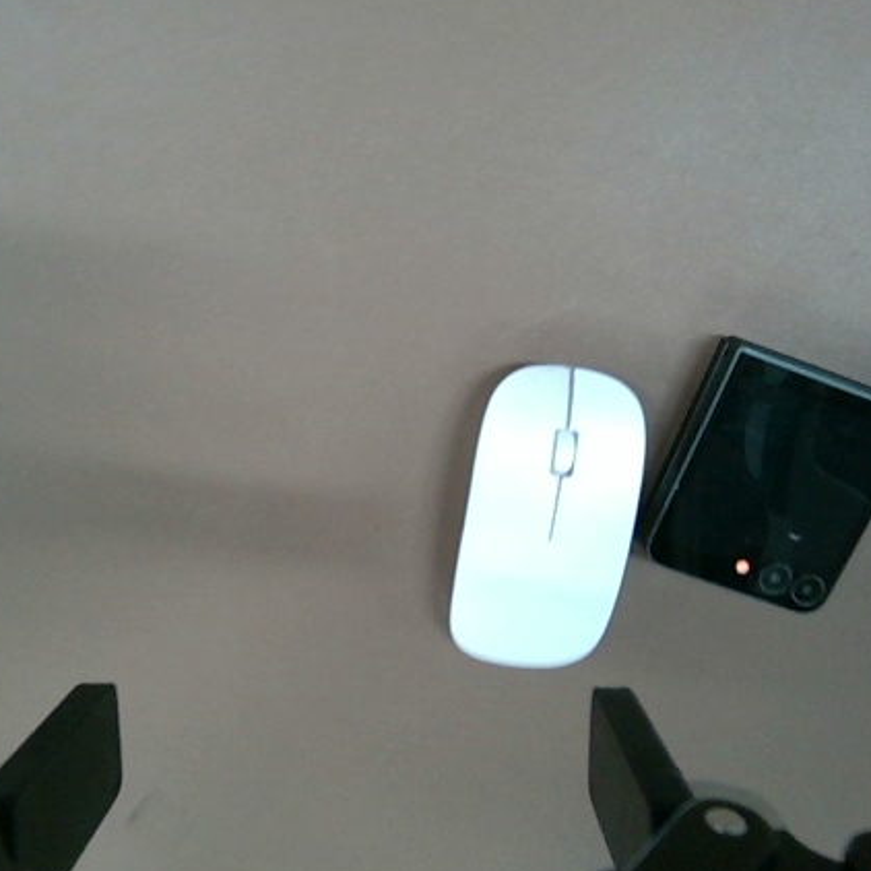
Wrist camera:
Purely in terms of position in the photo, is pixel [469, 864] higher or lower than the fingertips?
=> Pixel [469, 864] is lower in the photo.
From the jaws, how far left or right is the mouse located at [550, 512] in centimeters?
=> 5.8 cm to the right or so.
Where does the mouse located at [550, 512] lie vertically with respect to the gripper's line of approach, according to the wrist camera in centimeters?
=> I'd say 2.6 cm up.
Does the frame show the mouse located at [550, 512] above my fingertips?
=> Yep.
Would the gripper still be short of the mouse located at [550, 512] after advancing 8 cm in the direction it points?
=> Yep.
